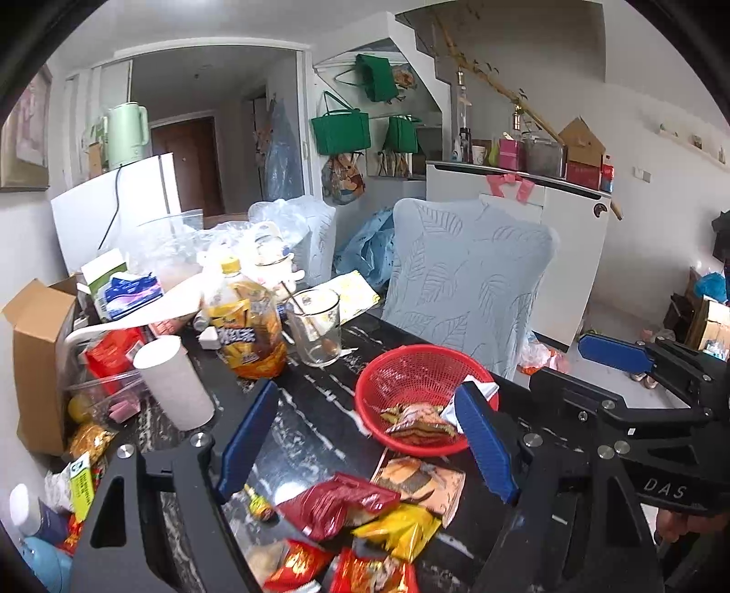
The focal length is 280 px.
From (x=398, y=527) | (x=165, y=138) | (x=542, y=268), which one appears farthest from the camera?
(x=165, y=138)

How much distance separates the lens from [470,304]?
65.2 centimetres

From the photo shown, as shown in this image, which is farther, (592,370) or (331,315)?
(592,370)

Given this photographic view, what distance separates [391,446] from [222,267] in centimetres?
31.0

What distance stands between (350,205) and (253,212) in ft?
4.64

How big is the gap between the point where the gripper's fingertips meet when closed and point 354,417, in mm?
260

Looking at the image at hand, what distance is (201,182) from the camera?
3013 millimetres

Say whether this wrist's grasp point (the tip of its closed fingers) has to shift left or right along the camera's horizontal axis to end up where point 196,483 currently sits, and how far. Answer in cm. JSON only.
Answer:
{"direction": "left", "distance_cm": 4.3}

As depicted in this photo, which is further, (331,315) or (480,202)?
(480,202)

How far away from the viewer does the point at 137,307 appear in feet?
1.45

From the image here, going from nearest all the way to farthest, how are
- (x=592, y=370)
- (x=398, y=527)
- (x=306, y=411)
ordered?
(x=398, y=527) < (x=306, y=411) < (x=592, y=370)

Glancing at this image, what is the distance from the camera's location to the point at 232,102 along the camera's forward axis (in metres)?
2.42

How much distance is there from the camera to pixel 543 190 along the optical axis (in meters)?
1.17

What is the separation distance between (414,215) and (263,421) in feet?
2.32

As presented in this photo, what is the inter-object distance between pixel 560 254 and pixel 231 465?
65.75 inches

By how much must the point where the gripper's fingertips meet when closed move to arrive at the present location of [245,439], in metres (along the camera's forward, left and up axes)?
(-0.052, 0.038, -0.008)

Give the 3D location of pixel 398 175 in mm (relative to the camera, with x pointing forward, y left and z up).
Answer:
(2322, -312, 1202)

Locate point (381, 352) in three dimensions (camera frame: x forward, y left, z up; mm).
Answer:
(478, -30, -76)

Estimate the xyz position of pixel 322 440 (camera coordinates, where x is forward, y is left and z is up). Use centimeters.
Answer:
(33.1, 5.3, -16.9)

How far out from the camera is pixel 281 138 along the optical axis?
6.069 ft

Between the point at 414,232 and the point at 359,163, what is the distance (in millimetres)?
1674

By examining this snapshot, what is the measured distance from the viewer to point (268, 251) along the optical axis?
53.8 centimetres

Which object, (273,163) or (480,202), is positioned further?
(273,163)

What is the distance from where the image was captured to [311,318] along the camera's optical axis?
1.295 feet

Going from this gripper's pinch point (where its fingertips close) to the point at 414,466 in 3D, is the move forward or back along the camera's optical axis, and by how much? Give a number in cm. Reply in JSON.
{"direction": "forward", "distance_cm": 14.0}

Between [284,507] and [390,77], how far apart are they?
2.61 m

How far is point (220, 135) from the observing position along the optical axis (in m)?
2.81
